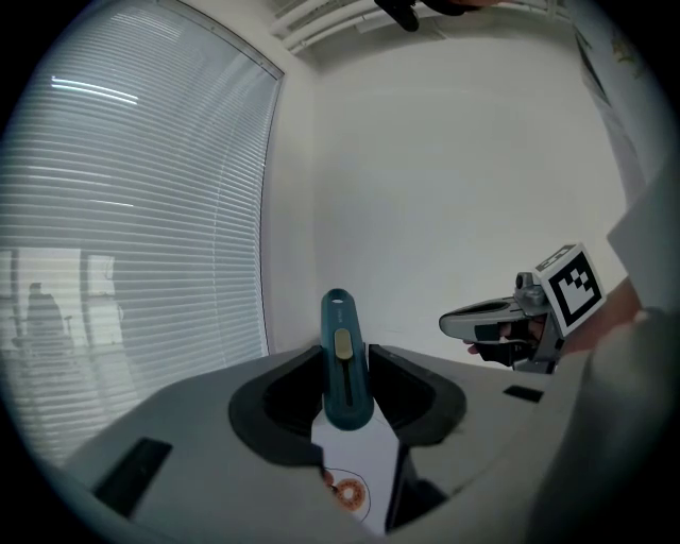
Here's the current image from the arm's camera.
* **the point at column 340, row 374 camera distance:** 89mm
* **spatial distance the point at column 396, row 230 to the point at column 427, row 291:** 261mm
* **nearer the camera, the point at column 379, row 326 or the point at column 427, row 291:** The point at column 427, row 291
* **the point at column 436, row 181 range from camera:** 517mm
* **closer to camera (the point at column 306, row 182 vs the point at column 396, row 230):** The point at column 396, row 230
